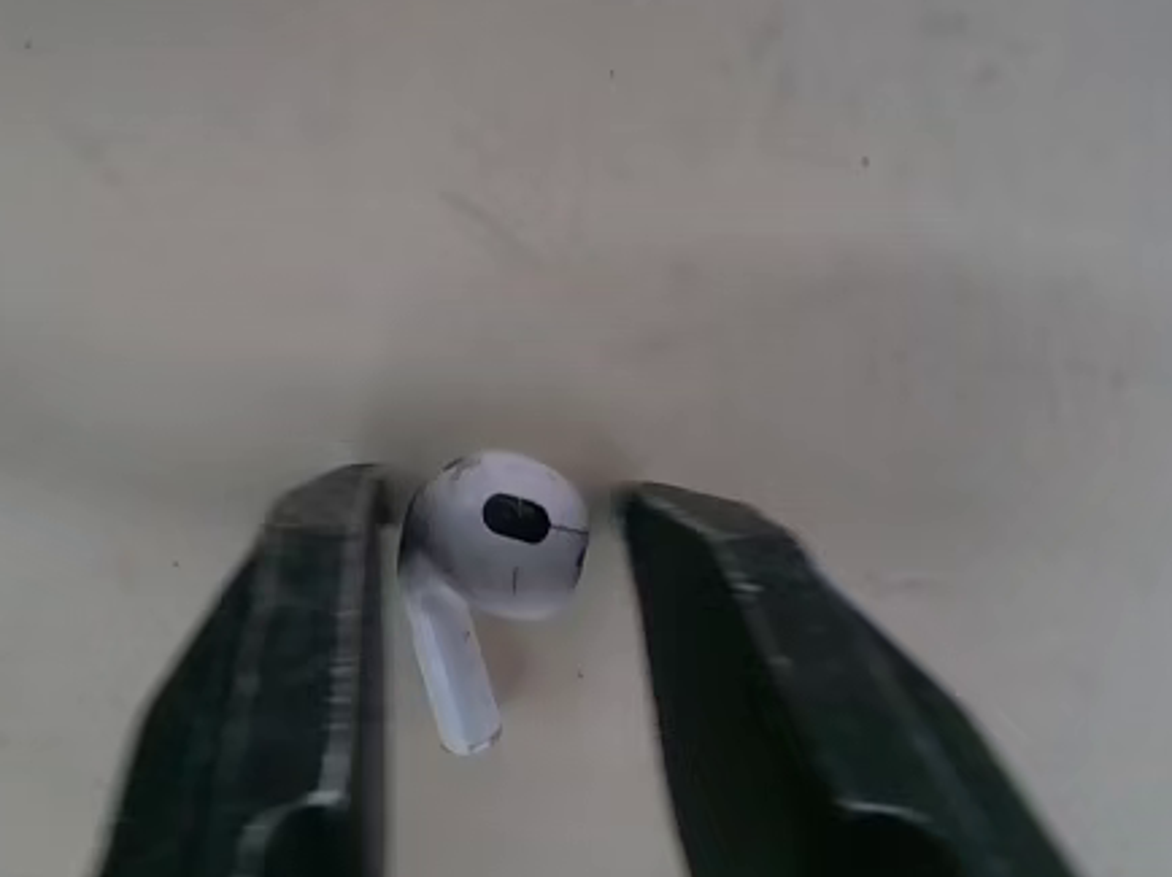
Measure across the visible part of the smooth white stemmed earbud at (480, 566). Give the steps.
Actual span ≈ 2.5 cm
Endpoints: (421, 677), (538, 461)
Span in pixels = √((538 − 421)² + (677 − 461)²) = 246 px
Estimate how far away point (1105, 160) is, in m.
0.099
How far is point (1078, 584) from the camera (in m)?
0.108
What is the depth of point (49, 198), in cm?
9.8
